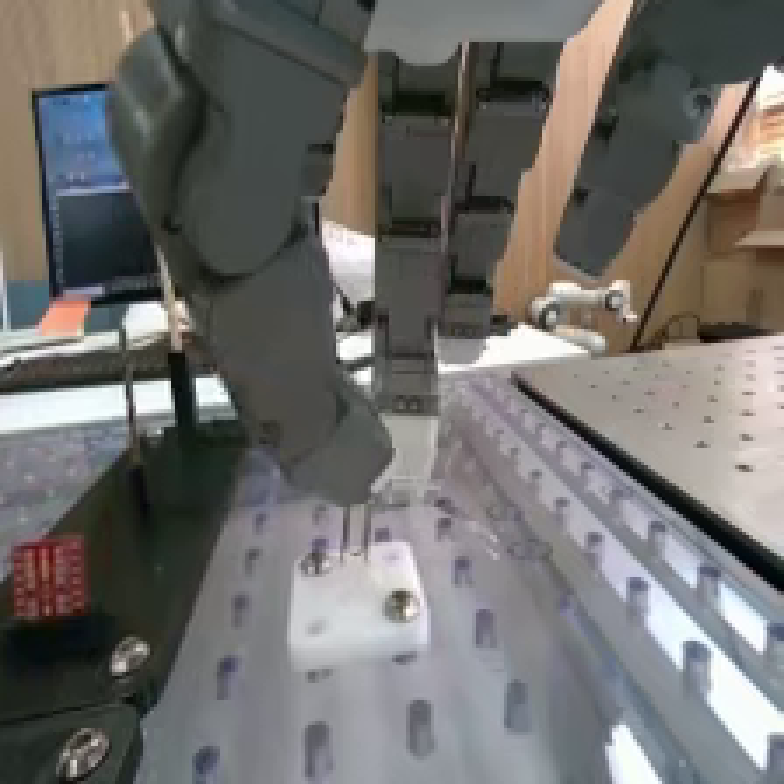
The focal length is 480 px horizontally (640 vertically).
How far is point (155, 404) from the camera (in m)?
0.640
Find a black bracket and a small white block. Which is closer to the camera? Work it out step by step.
Black bracket: pixel (166, 533), depth ≈ 18.5 cm
Small white block: pixel (355, 617), depth ≈ 13.5 cm
Comparison: 13.5 < 18.5
Closer: small white block
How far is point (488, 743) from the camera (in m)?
0.107
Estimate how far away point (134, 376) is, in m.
0.755
